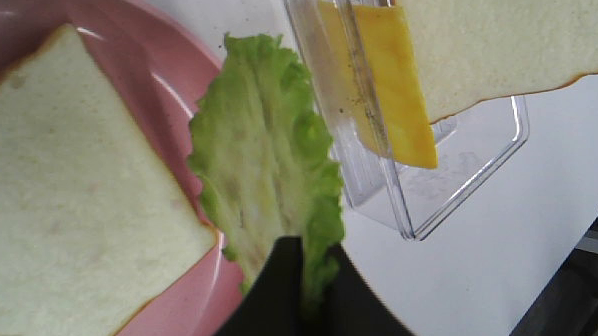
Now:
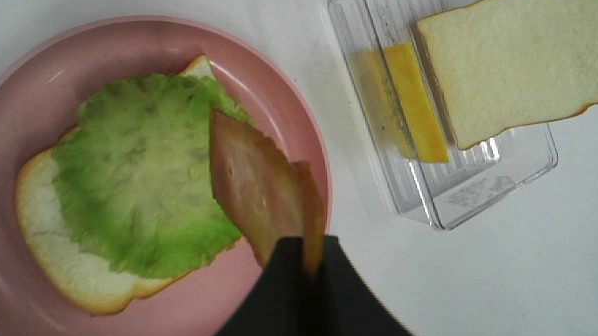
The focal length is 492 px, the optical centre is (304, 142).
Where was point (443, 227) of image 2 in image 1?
[414, 236]
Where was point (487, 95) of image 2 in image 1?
[463, 59]
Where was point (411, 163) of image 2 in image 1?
[381, 161]
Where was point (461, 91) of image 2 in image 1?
[432, 53]
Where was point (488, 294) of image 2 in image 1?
[438, 277]
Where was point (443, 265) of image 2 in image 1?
[396, 257]
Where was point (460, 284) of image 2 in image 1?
[412, 273]
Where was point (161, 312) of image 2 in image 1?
out of view
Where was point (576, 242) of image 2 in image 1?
[518, 203]
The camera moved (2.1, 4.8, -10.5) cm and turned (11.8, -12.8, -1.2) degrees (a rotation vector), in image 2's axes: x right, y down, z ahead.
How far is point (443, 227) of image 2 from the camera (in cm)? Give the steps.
Match in image 1: (414, 236)
Lens distortion: small
Without the rotation = (414, 236) rotated by (-11.8, 12.8, 1.2) degrees = (547, 364)
Disparity in y = 364 − 227 = 137 px
Pixels from centre = 364 − 142 = 222 px
Depth = (focal length × move down − pixels from centre × move ahead) / disparity = (492 × 4.8 − 222 × (-10.5)) / 137 = (2361.6 − (-2331)) / 137 = 4692.6 / 137 = 34.3 cm
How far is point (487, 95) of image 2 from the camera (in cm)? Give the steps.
Match in image 1: (463, 59)
Lens distortion: small
Without the rotation = (463, 59) rotated by (-11.8, 12.8, 1.2) degrees = (594, 163)
Disparity in x = 594 − 487 = 107 px
Pixels from centre = 594 − 304 = 290 px
Depth = (focal length × move right − pixels from centre × move ahead) / disparity = (492 × 2.1 − 290 × (-10.5)) / 107 = (1033.2 − (-3045)) / 107 = 4078.2 / 107 = 38.1 cm
